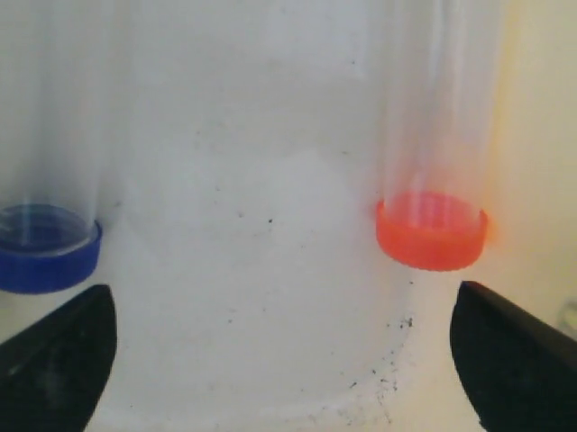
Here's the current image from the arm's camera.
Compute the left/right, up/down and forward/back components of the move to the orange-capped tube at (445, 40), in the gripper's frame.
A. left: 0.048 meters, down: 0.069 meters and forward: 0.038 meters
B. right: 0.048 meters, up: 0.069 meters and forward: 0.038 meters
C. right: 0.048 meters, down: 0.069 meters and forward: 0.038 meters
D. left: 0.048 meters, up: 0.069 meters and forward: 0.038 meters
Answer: B
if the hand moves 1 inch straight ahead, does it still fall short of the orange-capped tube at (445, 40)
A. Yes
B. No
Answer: A
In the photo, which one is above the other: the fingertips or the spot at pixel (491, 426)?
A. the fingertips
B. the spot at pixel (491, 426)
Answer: A
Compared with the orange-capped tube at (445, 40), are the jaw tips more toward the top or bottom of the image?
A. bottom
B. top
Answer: A
